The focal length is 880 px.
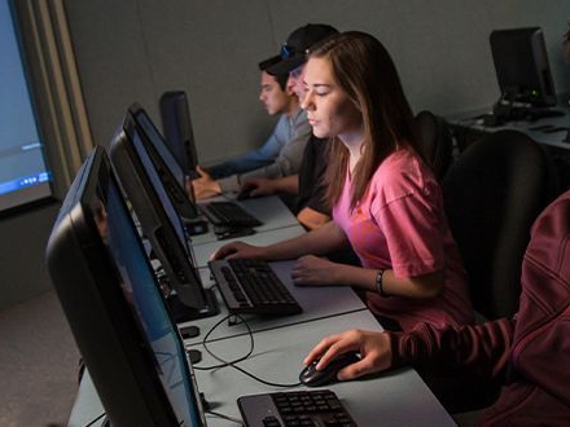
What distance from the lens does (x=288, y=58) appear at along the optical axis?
3004mm

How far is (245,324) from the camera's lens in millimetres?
1869

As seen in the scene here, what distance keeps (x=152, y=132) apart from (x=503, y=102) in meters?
2.60

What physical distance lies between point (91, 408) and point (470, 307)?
0.96 m

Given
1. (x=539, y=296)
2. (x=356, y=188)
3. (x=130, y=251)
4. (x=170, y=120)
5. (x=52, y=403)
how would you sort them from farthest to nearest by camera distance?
1. (x=170, y=120)
2. (x=52, y=403)
3. (x=356, y=188)
4. (x=539, y=296)
5. (x=130, y=251)

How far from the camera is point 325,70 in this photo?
2118 millimetres

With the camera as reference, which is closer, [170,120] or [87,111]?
[170,120]

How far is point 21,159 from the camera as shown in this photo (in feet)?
14.1

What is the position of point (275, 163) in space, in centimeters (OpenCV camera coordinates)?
(-5, -23, 398)

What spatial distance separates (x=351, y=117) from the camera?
7.10 ft

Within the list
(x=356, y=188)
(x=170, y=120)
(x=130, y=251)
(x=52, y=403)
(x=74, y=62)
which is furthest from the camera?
(x=74, y=62)

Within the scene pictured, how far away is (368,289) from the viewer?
2002 mm

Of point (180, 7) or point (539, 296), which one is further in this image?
point (180, 7)

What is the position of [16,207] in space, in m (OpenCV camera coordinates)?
(-1.34, -0.03, 4.26)

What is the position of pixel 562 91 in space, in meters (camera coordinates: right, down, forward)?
(1.66, -0.74, 5.45)

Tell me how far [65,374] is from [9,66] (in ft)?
5.69

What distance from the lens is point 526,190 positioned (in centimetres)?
185

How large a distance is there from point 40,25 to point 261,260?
257 cm

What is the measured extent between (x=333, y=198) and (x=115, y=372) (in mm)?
1699

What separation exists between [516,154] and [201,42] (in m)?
3.25

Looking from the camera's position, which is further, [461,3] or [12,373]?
[461,3]

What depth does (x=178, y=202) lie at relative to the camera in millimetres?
2849

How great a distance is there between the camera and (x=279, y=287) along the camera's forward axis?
6.64ft
